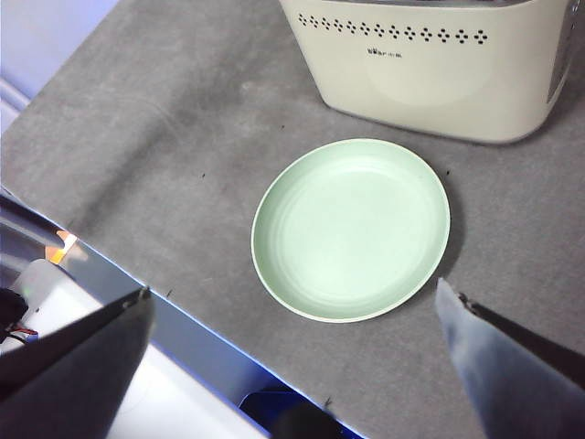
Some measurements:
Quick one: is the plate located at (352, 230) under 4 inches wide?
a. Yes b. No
b
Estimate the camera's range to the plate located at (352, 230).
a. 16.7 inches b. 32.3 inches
a
